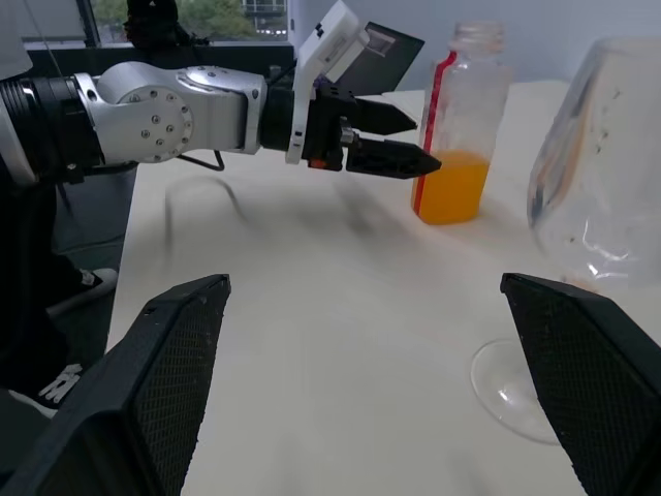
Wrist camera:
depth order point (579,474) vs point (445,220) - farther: point (445,220)
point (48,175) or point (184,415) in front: point (184,415)
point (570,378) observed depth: 76 mm
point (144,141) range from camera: 288 mm
